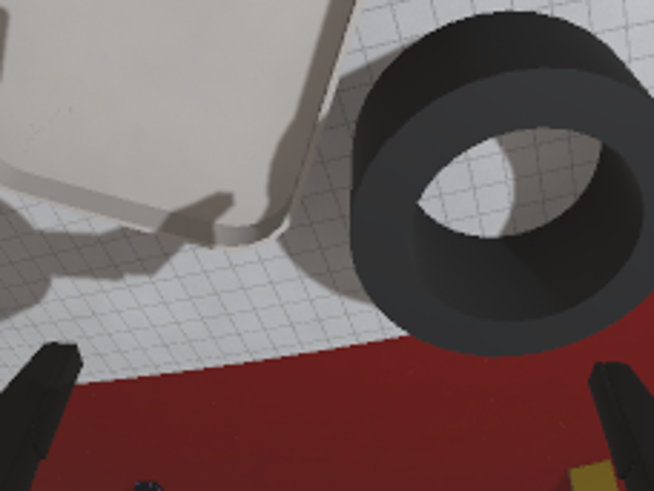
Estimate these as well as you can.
pixel (643, 24) camera depth: 19.8 cm
pixel (334, 170) camera depth: 24.2 cm
pixel (207, 113) camera depth: 22.6 cm
pixel (299, 288) camera depth: 28.0 cm
pixel (437, 268) camera depth: 22.9 cm
pixel (414, 403) camera depth: 183.0 cm
real distance pixel (299, 288) to pixel (207, 113): 9.0 cm
